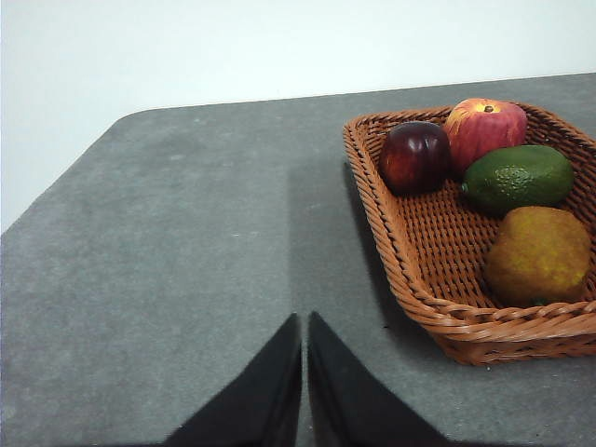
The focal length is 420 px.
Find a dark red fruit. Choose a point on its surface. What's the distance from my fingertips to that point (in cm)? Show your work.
Where the fingertips would meet: at (308, 325), depth ≈ 12.3 cm
Dark red fruit: at (414, 156), depth ≈ 35.4 cm
Forward = object depth - fingertip depth = 35.4 - 12.3 = 23.1 cm
Right of the fingertips ≈ 9.1 cm
Down from the fingertips ≈ -8.6 cm
Distance = √(forward² + right² + down²) = √(23.1² + 9.1² + (-8.6)²) = 26.3 cm
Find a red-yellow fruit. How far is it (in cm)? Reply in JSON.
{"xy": [484, 130], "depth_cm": 35.7}
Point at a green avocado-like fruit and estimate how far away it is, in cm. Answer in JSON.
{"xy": [519, 178], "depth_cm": 31.8}
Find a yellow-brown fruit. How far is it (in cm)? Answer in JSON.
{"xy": [539, 254], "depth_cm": 24.1}
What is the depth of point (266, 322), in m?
0.282
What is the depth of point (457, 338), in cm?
19.8
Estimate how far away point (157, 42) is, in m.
0.640
